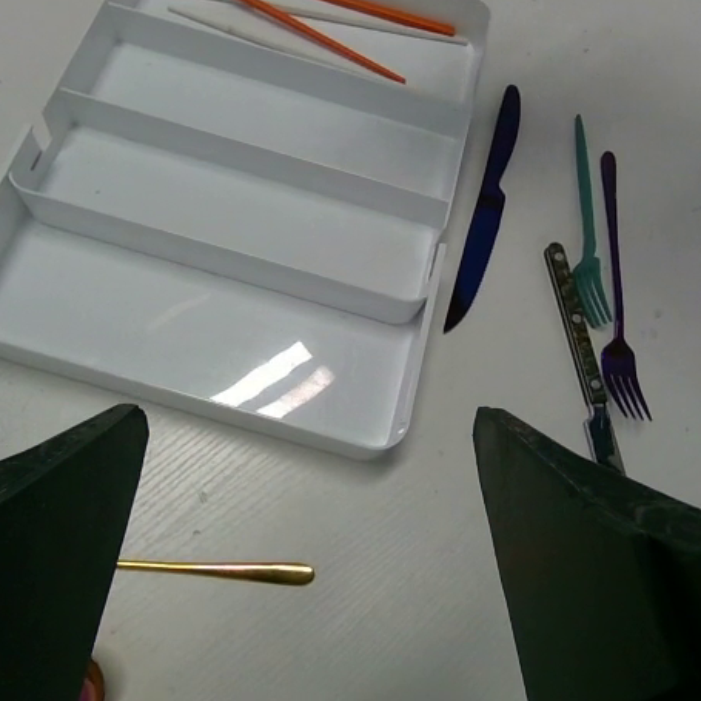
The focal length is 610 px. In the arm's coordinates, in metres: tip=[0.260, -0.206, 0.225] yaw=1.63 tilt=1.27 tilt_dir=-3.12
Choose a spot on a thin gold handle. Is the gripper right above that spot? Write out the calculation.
Thin gold handle: at (281, 573)
Spot straight below the gripper: (272, 519)
Gap right in the picture ≈ 0.006 m
Gap up in the picture ≈ -0.029 m
Picture right, in the arm's axes = (cos(yaw), sin(yaw)) = (cos(1.63), sin(1.63)) = (-0.059, 0.998)
Picture up, in the arm's axes = (-sin(yaw), cos(yaw)) = (-0.998, -0.059)
Move = gap right * picture right + gap up * picture up = 0.006 * (-0.059, 0.998) + (-0.029) * (-0.998, -0.059) = (0.029, 0.008) m
New position = tip + move = (0.260, -0.206) + (0.029, 0.008) = (0.289, -0.198) m
Distance to move = sqrt(0.029^2 + 0.008^2) = 0.030 m
Lined up (within 0.02 m)? 0.030 >= 0.02, so no
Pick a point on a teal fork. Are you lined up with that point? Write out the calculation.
Teal fork: at (589, 270)
Spot straight below the gripper: (272, 519)
Gap right in the picture ≈ 0.212 m
Gap up in the picture ≈ 0.171 m
Picture right, in the arm's axes = (cos(yaw), sin(yaw)) = (cos(1.63), sin(1.63)) = (-0.059, 0.998)
Picture up, in the arm's axes = (-sin(yaw), cos(yaw)) = (-0.998, -0.059)
Move = gap right * picture right + gap up * picture up = 0.212 * (-0.059, 0.998) + 0.171 * (-0.998, -0.059) = (-0.183, 0.201) m
New position = tip + move = (0.260, -0.206) + (-0.183, 0.201) = (0.077, -0.005) m
Distance to move = sqrt((-0.183)^2 + 0.201^2) = 0.272 m
Lined up (within 0.02 m)? 0.272 >= 0.02, so no
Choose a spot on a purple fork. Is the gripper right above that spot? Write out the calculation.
Purple fork: at (620, 370)
Spot straight below the gripper: (272, 519)
Gap right in the picture ≈ 0.226 m
Gap up in the picture ≈ 0.099 m
Picture right, in the arm's axes = (cos(yaw), sin(yaw)) = (cos(1.63), sin(1.63)) = (-0.059, 0.998)
Picture up, in the arm's axes = (-sin(yaw), cos(yaw)) = (-0.998, -0.059)
Move = gap right * picture right + gap up * picture up = 0.226 * (-0.059, 0.998) + 0.099 * (-0.998, -0.059) = (-0.112, 0.220) m
New position = tip + move = (0.260, -0.206) + (-0.112, 0.220) = (0.148, 0.014) m
Distance to move = sqrt((-0.112)^2 + 0.220^2) = 0.247 m
Lined up (within 0.02 m)? 0.247 >= 0.02, so no
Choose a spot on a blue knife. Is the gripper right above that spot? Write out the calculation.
Blue knife: at (486, 219)
Spot straight below the gripper: (272, 519)
Gap right in the picture ≈ 0.141 m
Gap up in the picture ≈ 0.207 m
Picture right, in the arm's axes = (cos(yaw), sin(yaw)) = (cos(1.63), sin(1.63)) = (-0.059, 0.998)
Picture up, in the arm's axes = (-sin(yaw), cos(yaw)) = (-0.998, -0.059)
Move = gap right * picture right + gap up * picture up = 0.141 * (-0.059, 0.998) + 0.207 * (-0.998, -0.059) = (-0.215, 0.129) m
New position = tip + move = (0.260, -0.206) + (-0.215, 0.129) = (0.045, -0.077) m
Distance to move = sqrt((-0.215)^2 + 0.129^2) = 0.251 m
Lined up (within 0.02 m)? 0.251 >= 0.02, so no
